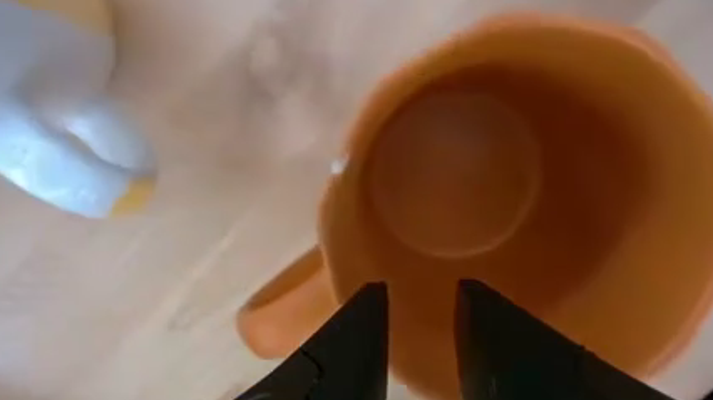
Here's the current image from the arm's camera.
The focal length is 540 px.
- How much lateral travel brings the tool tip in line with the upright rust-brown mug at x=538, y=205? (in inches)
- 2.0 inches right
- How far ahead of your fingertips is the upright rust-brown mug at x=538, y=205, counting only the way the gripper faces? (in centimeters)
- 7.6 centimeters
